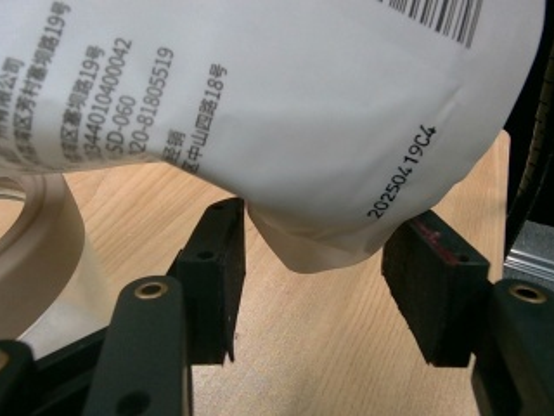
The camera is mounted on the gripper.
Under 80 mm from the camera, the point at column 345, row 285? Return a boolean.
False
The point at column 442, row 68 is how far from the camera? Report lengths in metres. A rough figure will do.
~0.06 m.
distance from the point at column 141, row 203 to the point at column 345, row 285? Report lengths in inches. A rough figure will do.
~6 in.
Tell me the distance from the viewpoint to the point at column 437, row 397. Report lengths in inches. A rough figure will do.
~6 in.
